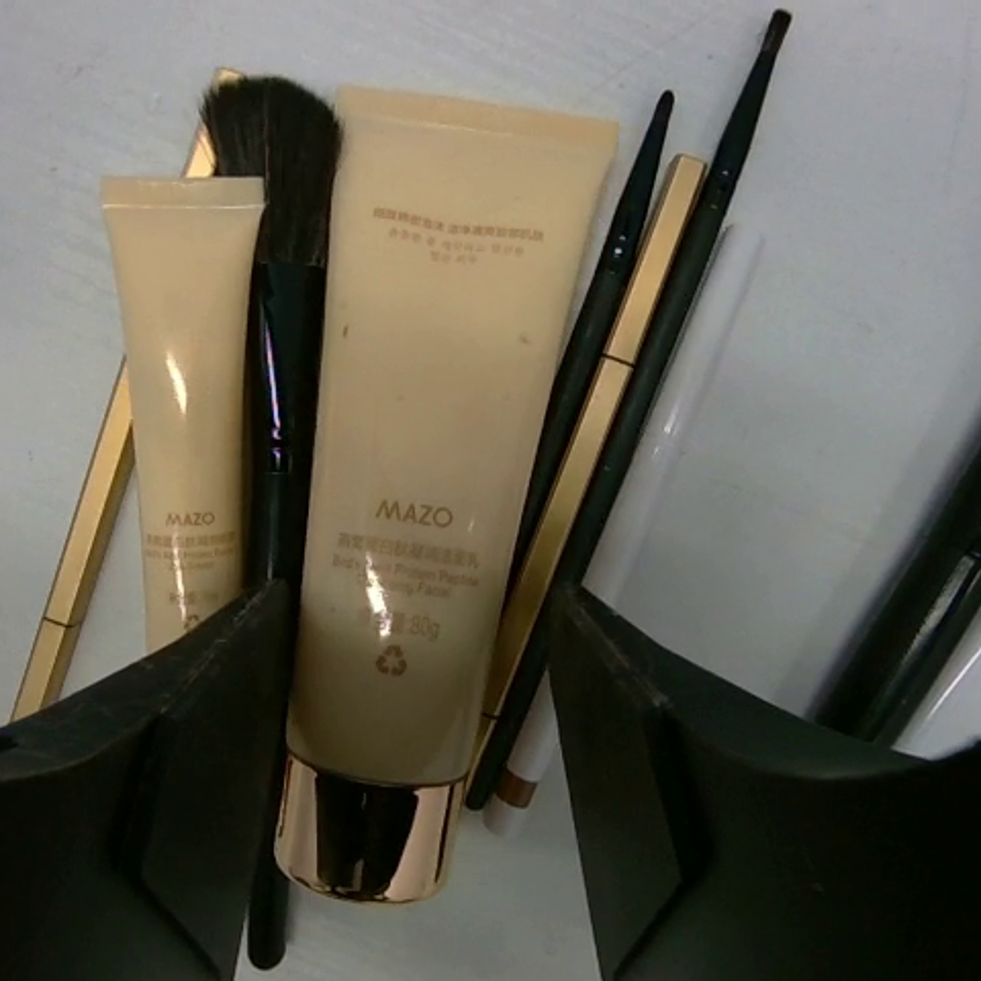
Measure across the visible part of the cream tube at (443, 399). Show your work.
True size ≈ 14.2 cm
Endpoints: (385, 900), (479, 102)
Size in the image = √((479 − 385)² + (900 − 102)²) = 804 px
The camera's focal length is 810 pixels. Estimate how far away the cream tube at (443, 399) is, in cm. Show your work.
Distance from the camera = focal length × true size / size in the image = 810 × 14.2 / 804 = 14.3 cm
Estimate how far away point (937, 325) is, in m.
0.153
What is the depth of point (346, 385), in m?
0.138
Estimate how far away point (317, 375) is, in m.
0.151
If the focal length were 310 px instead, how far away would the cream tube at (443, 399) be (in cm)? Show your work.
Distance from the camera = focal length × true size / size in the image = 310 × 14.2 / 804 = 5.5 cm
